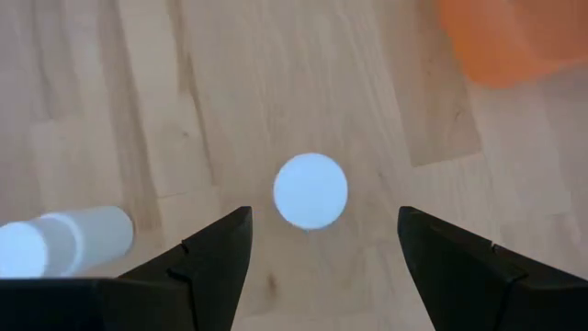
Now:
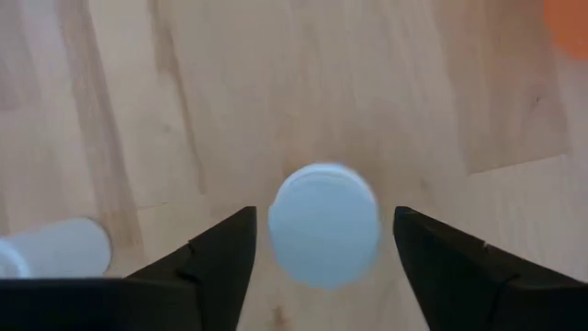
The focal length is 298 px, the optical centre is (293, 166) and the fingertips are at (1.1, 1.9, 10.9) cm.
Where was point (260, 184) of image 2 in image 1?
[258, 178]
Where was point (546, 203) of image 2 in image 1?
[471, 190]
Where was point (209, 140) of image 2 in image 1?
[219, 144]
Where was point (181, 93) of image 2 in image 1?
[198, 107]
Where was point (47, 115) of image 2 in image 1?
[86, 123]
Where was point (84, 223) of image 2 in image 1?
[112, 211]
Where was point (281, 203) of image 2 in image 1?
[278, 186]
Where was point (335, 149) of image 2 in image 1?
[316, 148]
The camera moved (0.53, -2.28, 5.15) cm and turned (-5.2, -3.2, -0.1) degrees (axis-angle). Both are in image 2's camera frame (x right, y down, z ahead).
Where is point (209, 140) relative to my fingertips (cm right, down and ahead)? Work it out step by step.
In image 1: (219, 144)
Lens distortion: small
Corrected for the turn = (219, 144) rotated by (5.2, 3.2, 0.1) degrees = (236, 117)
Parallax in x = 236 - 209 = 27 px
Pixels from centre = 236 - 293 = -57 px
Depth = (focal length · move right - pixels from centre · move ahead) / parallax = (298 · 0.53 - (-57) · 5.15) / 27 = (157.94 - (-293.55)) / 27 = 451.49 / 27 = 16.7 cm
Right of the camera = (x - centre x) · depth / focal length = (209 - 293) · 16.7 / 298 = -4.7 cm
Down from the camera = (y - centre y) · depth / focal length = (140 - 166) · 16.7 / 298 = -1.5 cm
Offset = (right, down, depth) - fingertips = (-4.7, -1.5, 16.7) - (1.1, 1.9, 10.9) = (-5.8, -3.4, 5.8) cm
Between the fingers? no
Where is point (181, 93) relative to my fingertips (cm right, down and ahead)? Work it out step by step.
In image 1: (198, 107)
Lens distortion: small
Corrected for the turn = (198, 107) rotated by (5.2, 3.2, 0.1) degrees = (214, 79)
Parallax in x = 214 - 181 = 33 px
Pixels from centre = 214 - 293 = -79 px
Depth = (focal length · move right - pixels from centre · move ahead) / parallax = (298 · 0.53 - (-79) · 5.15) / 33 = (157.94 - (-406.85)) / 33 = 564.79 / 33 = 17.1 cm
Right of the camera = (x - centre x) · depth / focal length = (181 - 293) · 17.1 / 298 = -6.4 cm
Down from the camera = (y - centre y) · depth / focal length = (93 - 166) · 17.1 / 298 = -4.2 cm
Offset = (right, down, depth) - fingertips = (-6.4, -4.2, 17.1) - (1.1, 1.9, 10.9) = (-7.5, -6.1, 6.2) cm
Between the fingers? no
